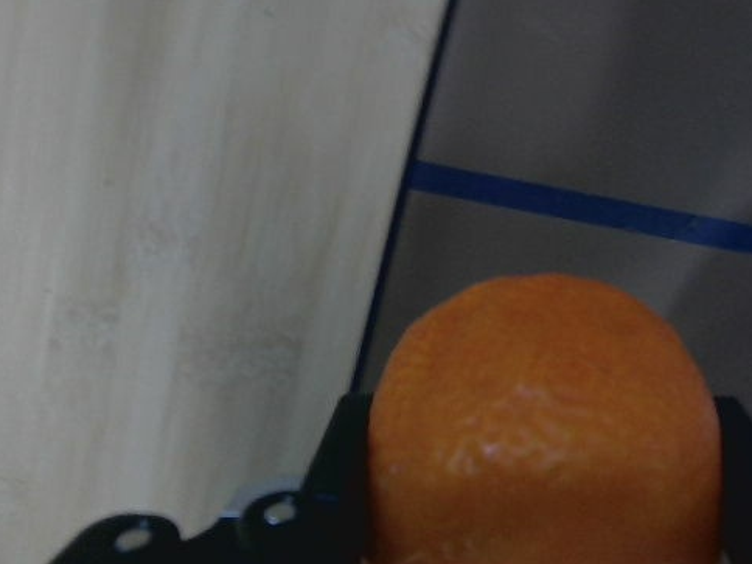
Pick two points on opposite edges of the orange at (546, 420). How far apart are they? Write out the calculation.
True size ~ 6.5 cm
Endpoints: (370, 420), (717, 420)
Size in the image = 717 - 370 = 347 px
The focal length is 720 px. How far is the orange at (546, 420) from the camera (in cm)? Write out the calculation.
Distance = focal length * true size / size in the image = 720 * 6.5 / 347 = 13.5 cm
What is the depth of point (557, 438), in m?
0.12
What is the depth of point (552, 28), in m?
0.24
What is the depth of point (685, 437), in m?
0.13
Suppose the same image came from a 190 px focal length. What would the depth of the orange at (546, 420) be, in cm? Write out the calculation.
Distance = focal length * true size / size in the image = 190 * 6.5 / 347 = 3.6 cm
